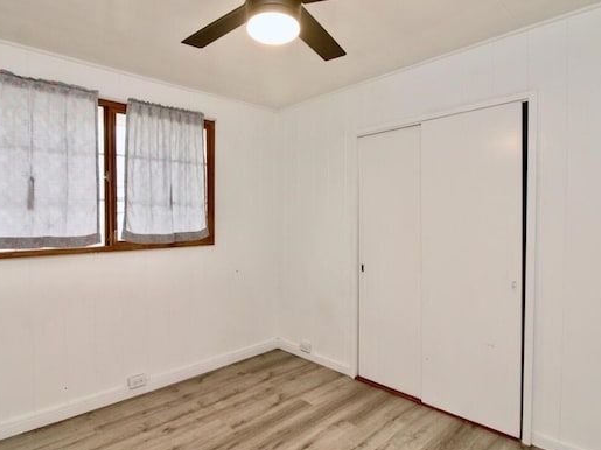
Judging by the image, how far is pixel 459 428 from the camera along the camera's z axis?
252 cm

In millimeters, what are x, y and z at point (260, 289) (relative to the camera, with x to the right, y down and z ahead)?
(-429, 691, 3856)

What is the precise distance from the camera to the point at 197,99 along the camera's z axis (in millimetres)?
3319

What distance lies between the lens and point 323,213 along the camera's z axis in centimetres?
357

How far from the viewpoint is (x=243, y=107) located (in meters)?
3.69

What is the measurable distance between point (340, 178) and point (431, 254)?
3.62ft

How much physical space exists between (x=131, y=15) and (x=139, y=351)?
2.42 metres

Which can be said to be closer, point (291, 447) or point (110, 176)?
point (291, 447)

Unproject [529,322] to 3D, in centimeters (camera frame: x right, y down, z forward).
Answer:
(143, 61, 235)

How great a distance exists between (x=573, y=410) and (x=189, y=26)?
324 cm

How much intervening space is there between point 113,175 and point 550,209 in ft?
9.96

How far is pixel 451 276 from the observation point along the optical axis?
8.79 ft

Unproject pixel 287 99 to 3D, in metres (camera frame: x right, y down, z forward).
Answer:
(-0.14, -1.25, 3.65)

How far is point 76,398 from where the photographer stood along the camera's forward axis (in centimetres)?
258

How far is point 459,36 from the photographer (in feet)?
8.01

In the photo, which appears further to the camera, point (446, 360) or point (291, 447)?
point (446, 360)

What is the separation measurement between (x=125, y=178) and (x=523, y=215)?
112 inches

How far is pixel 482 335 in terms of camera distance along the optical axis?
2542 millimetres

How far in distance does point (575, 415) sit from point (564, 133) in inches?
65.5

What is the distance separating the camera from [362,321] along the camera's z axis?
129 inches
